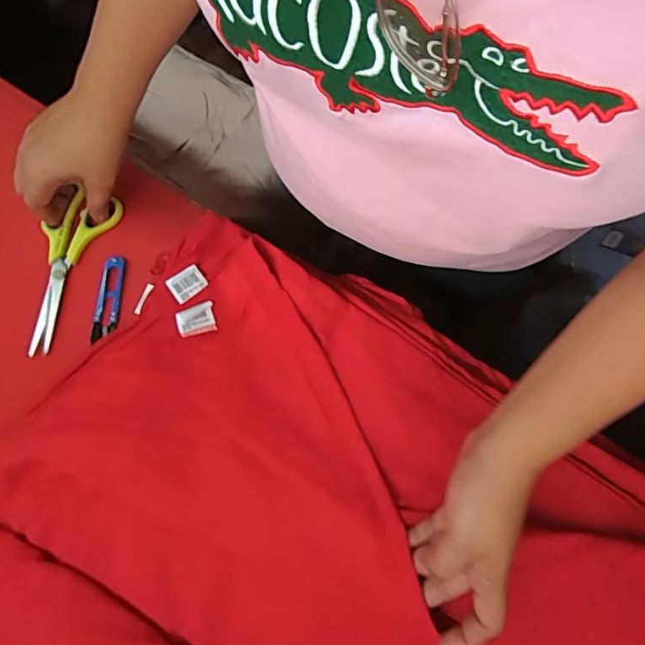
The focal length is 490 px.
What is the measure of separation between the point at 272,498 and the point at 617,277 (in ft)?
1.07

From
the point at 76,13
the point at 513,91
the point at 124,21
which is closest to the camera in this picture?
the point at 513,91

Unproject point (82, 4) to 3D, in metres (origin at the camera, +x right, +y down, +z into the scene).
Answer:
(-0.748, -1.008, 1.506)

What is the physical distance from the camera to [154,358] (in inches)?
18.23

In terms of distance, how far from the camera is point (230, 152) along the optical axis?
784mm

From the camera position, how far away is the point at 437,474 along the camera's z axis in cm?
45.1

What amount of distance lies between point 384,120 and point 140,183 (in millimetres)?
414

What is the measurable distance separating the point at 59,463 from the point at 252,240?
0.24 metres

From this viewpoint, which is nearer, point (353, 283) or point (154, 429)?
point (154, 429)

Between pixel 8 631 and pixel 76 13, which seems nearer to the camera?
pixel 8 631

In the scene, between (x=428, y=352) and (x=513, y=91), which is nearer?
(x=513, y=91)

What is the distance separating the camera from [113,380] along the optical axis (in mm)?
457

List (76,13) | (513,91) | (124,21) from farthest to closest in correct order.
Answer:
(76,13), (124,21), (513,91)

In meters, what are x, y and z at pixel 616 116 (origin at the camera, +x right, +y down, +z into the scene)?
(0.113, -0.079, 0.165)

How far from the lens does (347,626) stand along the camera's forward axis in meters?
0.44

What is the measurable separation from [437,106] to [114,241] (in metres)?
0.45

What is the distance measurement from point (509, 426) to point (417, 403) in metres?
0.12

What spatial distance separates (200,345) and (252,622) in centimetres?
22.9

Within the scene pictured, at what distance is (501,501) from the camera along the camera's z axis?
353 mm

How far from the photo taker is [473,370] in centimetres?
50.2

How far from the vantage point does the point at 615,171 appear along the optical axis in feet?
0.62

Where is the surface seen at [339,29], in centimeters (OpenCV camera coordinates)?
(0.8, -13.1, 20.1)

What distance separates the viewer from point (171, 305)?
0.51 metres
